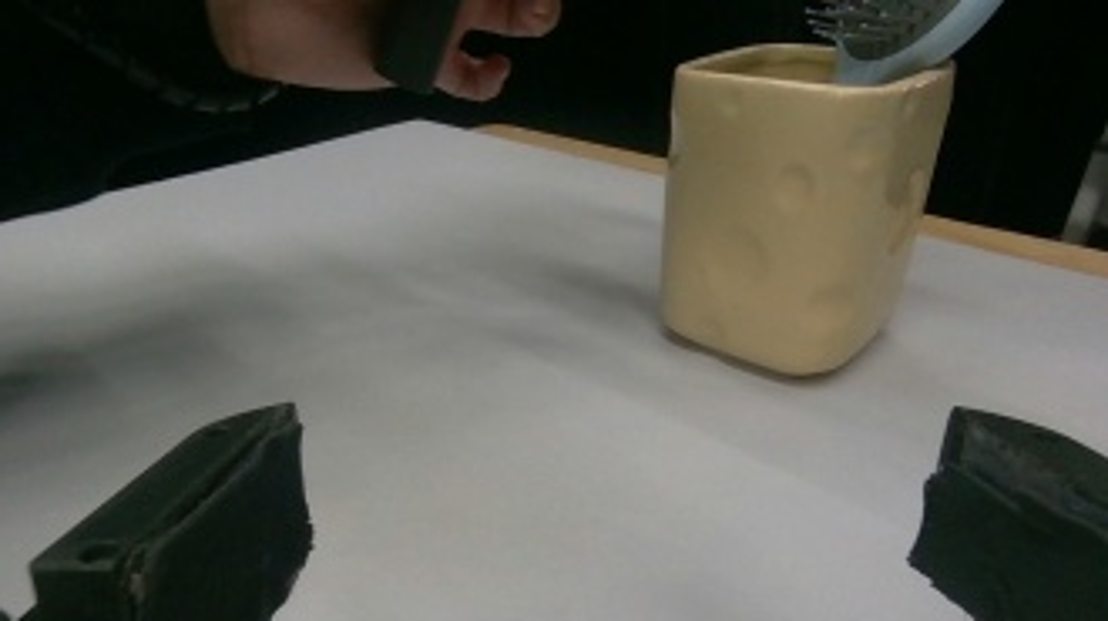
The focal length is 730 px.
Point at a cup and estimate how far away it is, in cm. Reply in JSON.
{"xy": [800, 203], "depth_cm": 25.0}
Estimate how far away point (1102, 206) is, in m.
1.450
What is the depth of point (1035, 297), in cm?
35.1
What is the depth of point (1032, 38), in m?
1.365
